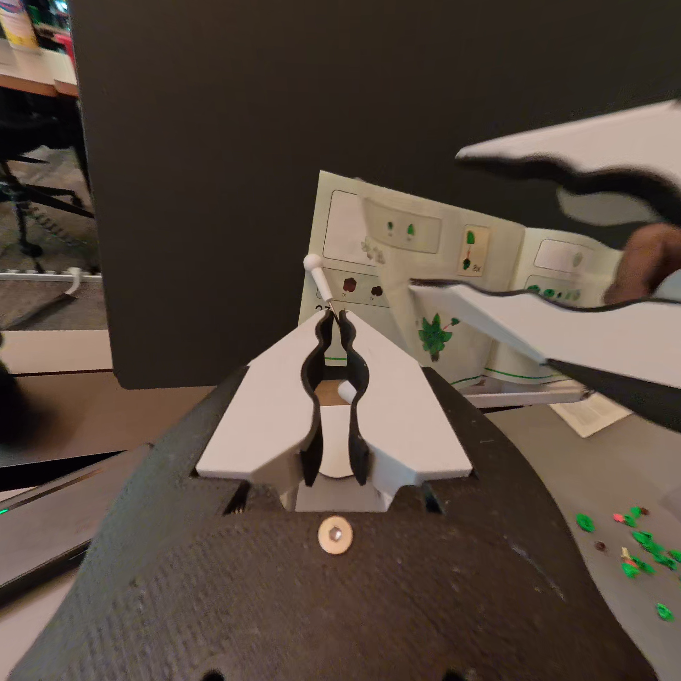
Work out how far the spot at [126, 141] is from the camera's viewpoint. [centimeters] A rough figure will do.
11 cm

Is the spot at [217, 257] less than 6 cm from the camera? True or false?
false

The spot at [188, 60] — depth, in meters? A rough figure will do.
0.11 m

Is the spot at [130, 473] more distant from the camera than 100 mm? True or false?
true

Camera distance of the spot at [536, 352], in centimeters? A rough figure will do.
11 cm

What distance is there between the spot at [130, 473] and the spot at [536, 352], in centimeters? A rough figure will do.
28 cm

